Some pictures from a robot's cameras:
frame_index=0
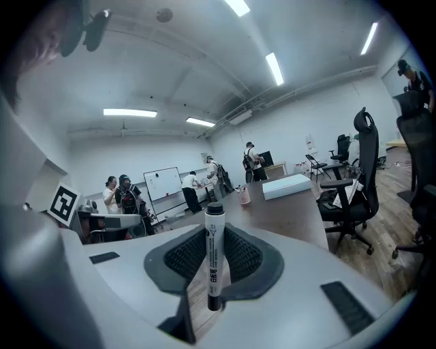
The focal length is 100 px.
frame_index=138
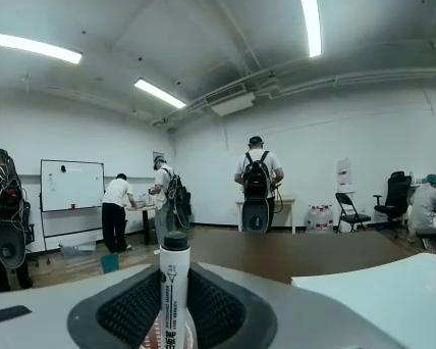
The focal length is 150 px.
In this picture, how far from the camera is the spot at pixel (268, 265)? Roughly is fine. Around 41 centimetres.
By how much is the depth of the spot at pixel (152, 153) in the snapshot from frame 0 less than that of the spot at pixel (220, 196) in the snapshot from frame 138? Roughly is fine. 77 centimetres.
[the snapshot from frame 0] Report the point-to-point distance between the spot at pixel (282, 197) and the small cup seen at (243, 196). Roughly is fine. Around 26 centimetres.
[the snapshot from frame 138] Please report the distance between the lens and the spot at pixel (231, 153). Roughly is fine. Around 388 centimetres.
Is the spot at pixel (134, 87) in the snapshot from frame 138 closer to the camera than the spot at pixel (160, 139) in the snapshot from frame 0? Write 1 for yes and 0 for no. 1
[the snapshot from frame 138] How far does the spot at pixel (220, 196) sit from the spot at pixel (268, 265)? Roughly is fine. Around 358 centimetres.
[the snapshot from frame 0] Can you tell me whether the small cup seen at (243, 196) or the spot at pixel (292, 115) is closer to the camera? The small cup seen at (243, 196).
